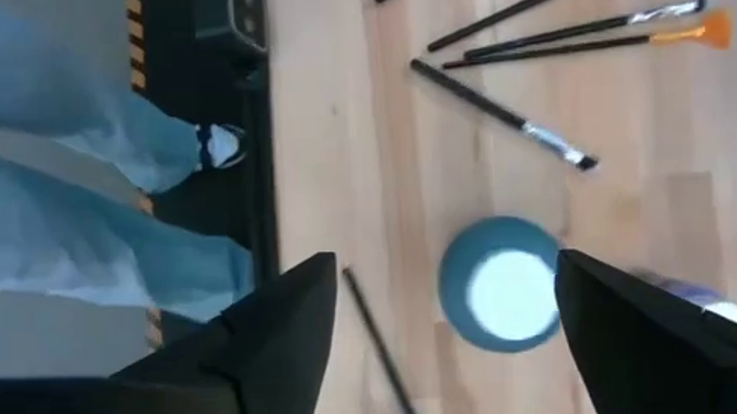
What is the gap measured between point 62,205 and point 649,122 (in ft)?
2.612

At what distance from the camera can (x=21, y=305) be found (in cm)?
135.8

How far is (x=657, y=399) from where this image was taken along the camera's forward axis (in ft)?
0.225

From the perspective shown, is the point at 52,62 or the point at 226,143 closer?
the point at 52,62

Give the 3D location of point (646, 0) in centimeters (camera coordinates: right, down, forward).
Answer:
(17.6, -13.0, 29.0)

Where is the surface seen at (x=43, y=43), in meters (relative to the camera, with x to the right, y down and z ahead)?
(-0.497, -0.252, 0.787)

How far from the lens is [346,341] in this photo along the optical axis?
1.056 feet

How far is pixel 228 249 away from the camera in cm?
113.2

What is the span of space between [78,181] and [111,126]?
0.418 meters

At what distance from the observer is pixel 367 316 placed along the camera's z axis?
1.042 feet

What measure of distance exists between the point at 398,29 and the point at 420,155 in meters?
0.085

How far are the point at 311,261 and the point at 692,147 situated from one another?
284 millimetres

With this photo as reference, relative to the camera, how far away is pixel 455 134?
31.2 centimetres

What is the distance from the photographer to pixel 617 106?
0.960 feet

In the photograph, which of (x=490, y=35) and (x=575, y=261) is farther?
(x=490, y=35)

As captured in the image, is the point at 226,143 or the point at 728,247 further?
the point at 226,143

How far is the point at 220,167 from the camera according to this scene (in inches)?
48.03
